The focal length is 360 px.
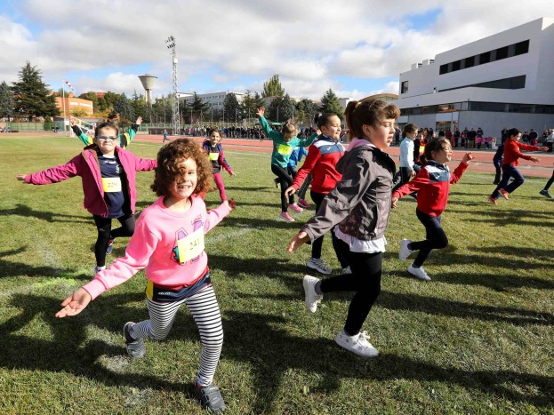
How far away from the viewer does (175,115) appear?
63051 millimetres

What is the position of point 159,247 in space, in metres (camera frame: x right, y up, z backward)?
(-0.76, -0.26, -2.33)

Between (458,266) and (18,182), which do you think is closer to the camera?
(458,266)

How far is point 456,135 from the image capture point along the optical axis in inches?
1353

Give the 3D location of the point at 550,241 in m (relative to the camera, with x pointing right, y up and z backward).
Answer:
(4.77, -0.59, -6.16)

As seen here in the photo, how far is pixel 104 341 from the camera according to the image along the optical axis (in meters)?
3.21

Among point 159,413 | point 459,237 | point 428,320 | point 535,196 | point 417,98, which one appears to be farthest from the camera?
point 417,98

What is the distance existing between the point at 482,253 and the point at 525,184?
8.65 m

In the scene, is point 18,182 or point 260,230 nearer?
point 260,230

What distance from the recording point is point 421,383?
9.03 feet

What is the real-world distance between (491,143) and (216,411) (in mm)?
37540

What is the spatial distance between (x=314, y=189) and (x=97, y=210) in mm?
2765

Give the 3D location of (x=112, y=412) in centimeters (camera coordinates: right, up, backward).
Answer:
(-113, -141, -246)

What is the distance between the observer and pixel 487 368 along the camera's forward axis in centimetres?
290

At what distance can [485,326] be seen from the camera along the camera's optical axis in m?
3.50

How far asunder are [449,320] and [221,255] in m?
3.10

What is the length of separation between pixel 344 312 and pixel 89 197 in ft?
10.7

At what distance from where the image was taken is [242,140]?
1849 inches

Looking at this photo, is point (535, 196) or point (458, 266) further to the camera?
point (535, 196)

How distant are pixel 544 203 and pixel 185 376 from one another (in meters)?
10.1

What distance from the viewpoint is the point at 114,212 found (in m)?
4.45

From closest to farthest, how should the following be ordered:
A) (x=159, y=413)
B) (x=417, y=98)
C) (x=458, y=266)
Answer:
(x=159, y=413)
(x=458, y=266)
(x=417, y=98)

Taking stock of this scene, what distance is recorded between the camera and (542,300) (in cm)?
399
